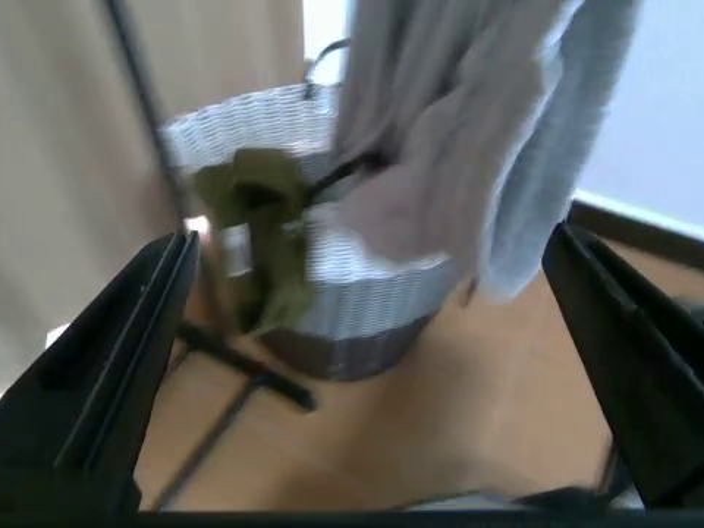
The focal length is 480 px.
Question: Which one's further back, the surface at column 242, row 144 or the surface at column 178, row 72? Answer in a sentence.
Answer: In this photo, of the surface at column 242, row 144 and the surface at column 178, row 72, the more distant one is the surface at column 178, row 72.

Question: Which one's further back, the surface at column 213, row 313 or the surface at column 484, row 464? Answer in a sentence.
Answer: In this photo, of the surface at column 213, row 313 and the surface at column 484, row 464, the more distant one is the surface at column 213, row 313.

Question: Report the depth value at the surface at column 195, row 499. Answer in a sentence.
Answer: In this image, the depth of the surface at column 195, row 499 is roughly 30.5 inches.

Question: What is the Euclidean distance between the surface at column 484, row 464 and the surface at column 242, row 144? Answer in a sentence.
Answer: Between the surface at column 484, row 464 and the surface at column 242, row 144, the distance is 27.4 inches.

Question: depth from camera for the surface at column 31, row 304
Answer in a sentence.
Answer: The photo places the surface at column 31, row 304 at a depth of 33.2 inches.

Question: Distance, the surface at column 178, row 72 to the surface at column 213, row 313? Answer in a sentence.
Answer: The 3D distance between the surface at column 178, row 72 and the surface at column 213, row 313 comes to 19.4 inches.

